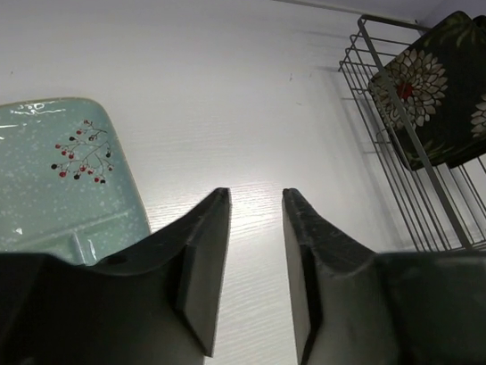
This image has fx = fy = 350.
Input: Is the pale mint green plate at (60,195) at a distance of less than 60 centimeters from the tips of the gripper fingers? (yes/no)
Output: yes
